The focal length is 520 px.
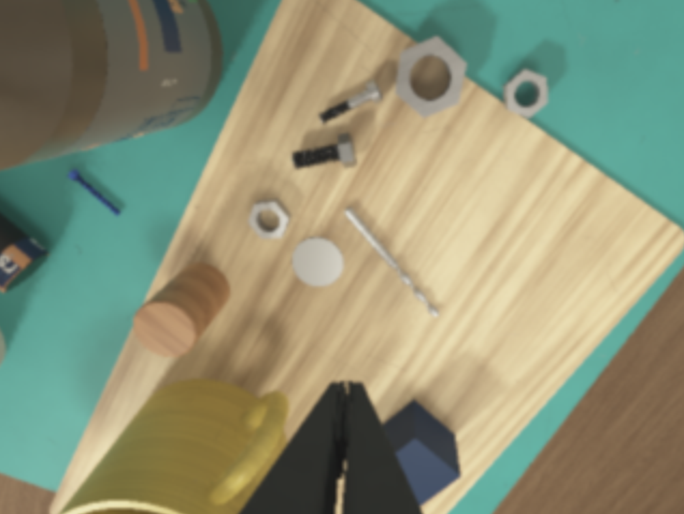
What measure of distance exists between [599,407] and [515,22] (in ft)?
3.175

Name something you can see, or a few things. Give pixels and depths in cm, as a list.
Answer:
- nut (263,226): 24.8 cm
- cylinder (181,310): 21.8 cm
- coin (317,261): 25.3 cm
- bottle (13,33): 12.2 cm
- bolt (328,153): 22.9 cm

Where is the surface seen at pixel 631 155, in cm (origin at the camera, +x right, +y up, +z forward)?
(12.8, 4.4, 22.5)

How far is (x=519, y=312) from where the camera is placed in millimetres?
252

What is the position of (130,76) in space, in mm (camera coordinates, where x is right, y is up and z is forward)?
(-58, 49, 159)

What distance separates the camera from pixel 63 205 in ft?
0.862

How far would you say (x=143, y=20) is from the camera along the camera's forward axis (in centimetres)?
16.4

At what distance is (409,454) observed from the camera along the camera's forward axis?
0.246m

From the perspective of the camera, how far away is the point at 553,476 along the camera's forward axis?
1042 millimetres

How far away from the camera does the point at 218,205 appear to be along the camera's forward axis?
0.826ft

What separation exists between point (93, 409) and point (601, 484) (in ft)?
3.587

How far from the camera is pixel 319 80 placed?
22.9 cm

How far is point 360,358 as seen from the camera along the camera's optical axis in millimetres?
270
